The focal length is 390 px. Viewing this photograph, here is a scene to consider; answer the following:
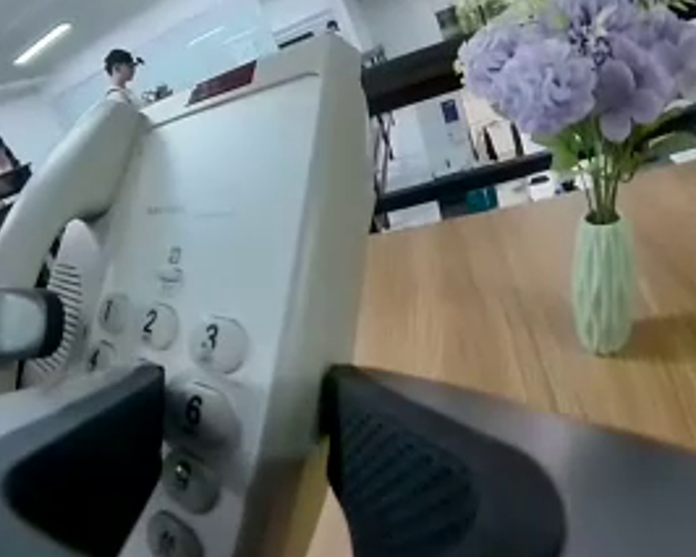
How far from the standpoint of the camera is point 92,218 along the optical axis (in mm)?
115

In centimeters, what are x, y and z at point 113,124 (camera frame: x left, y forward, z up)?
(7.7, 10.9, 4.9)

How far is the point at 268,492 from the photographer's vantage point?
9.7 cm

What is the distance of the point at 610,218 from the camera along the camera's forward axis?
296 mm

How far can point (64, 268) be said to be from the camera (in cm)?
11.6

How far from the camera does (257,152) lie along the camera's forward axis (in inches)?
4.01

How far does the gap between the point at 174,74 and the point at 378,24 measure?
328.3cm

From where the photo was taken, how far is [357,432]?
0.306ft

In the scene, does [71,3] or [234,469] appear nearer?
[234,469]

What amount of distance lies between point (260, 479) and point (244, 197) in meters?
0.072

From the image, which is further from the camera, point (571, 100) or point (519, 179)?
point (519, 179)

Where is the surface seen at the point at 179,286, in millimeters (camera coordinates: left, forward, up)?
(46, 104, -4)

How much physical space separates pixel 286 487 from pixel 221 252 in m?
0.063

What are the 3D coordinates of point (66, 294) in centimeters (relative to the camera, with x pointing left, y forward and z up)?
(9.0, 11.1, -1.0)

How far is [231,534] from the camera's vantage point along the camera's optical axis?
0.095 metres

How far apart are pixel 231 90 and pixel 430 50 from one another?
602 mm

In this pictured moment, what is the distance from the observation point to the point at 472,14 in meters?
5.374

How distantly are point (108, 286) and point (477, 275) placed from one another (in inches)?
18.55

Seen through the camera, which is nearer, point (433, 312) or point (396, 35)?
point (433, 312)

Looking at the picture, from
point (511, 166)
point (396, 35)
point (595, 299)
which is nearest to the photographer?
point (595, 299)

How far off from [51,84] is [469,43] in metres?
6.998

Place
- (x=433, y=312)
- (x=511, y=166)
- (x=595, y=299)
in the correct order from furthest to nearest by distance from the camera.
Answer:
(x=511, y=166) > (x=433, y=312) > (x=595, y=299)

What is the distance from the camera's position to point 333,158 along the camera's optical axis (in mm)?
100
